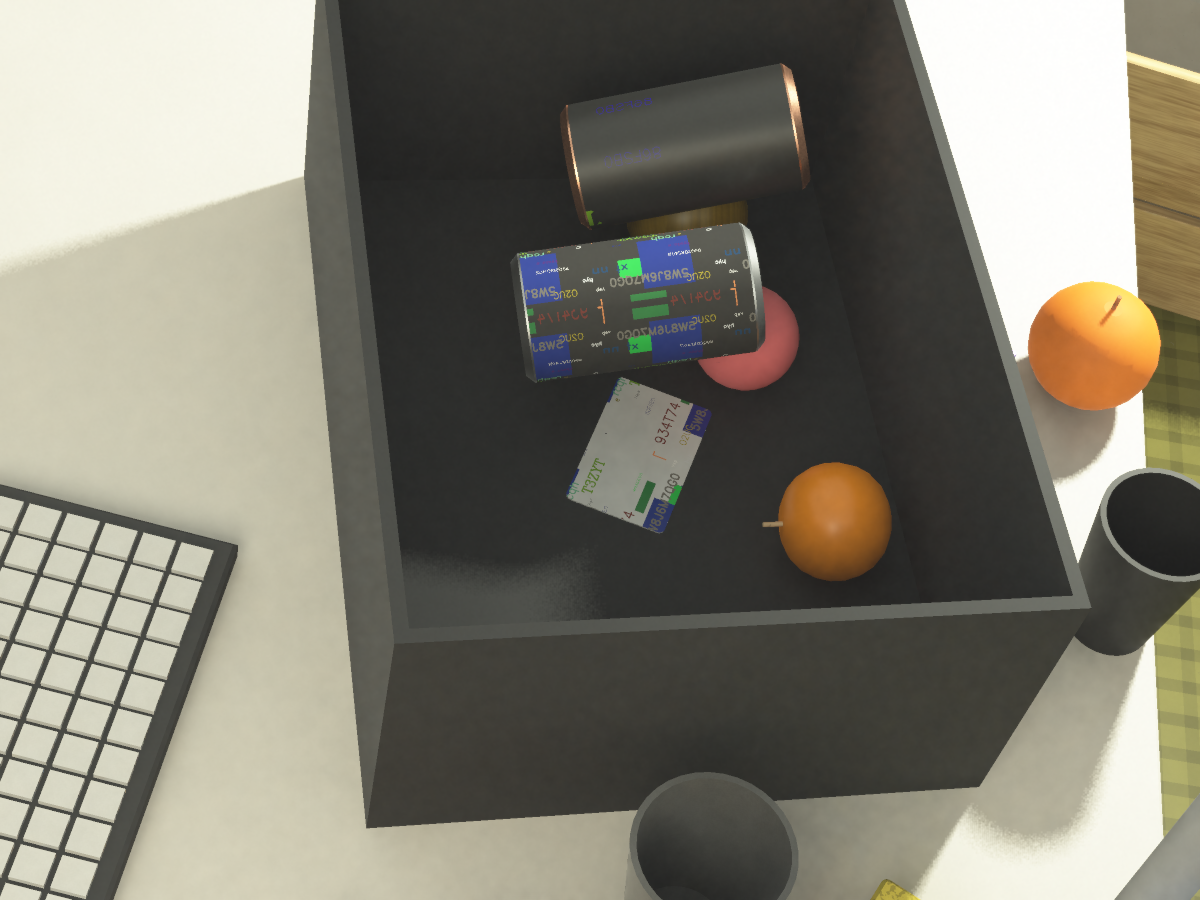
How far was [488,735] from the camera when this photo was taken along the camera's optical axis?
3.263 feet

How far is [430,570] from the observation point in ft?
3.726

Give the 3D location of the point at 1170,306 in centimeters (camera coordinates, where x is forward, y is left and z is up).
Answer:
(224.5, -56.2, 14.1)

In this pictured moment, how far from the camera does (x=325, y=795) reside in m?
1.060

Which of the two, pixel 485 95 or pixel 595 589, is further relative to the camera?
pixel 485 95

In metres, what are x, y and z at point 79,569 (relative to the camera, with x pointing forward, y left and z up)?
(1.090, 0.249, -0.057)

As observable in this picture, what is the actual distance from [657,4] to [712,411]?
8.52 inches

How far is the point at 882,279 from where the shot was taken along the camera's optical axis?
121.1cm

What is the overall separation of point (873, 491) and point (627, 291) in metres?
0.158

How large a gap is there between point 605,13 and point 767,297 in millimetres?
171

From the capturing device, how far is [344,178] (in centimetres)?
105.4

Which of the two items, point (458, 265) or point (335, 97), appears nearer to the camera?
point (335, 97)

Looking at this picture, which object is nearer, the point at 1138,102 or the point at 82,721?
the point at 82,721

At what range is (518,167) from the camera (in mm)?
1285

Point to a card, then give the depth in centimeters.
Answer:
(639, 455), 119.4 centimeters

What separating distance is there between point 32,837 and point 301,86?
49.4cm

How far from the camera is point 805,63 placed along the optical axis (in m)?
1.249

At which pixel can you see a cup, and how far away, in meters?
(1153, 539), 1.163 meters

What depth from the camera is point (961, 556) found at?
1.110m
